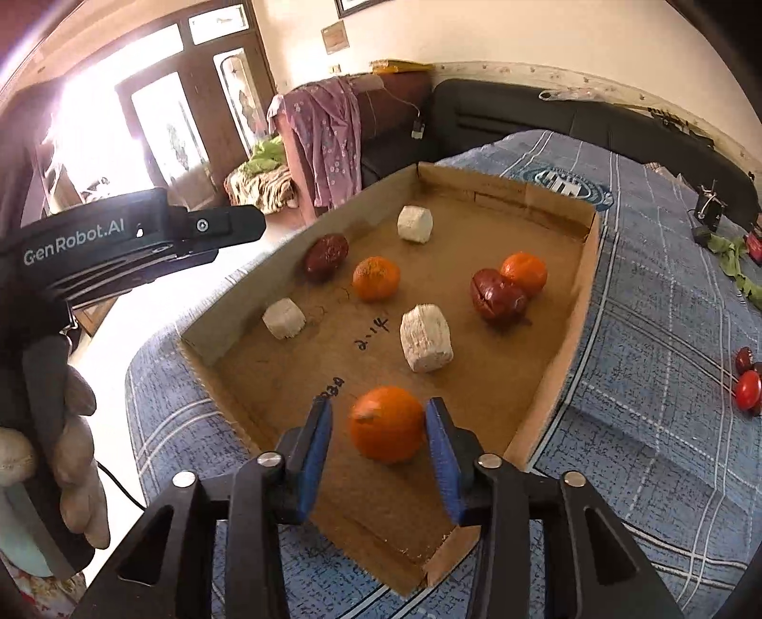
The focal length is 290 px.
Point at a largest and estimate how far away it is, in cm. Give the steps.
Position in the image: (425, 344)
Endpoints: (418, 304), (432, 371)
Span in pixels = √((432 - 418)² + (371 - 304)²) = 68 px
Real span ≈ 3.7 cm
Depth = focal length × real span / span in pixels = 290 × 3.7 / 68 = 15.8 cm
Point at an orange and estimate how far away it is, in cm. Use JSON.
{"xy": [387, 424], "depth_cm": 11.5}
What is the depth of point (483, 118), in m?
1.096
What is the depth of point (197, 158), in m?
2.235
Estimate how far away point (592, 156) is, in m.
0.377
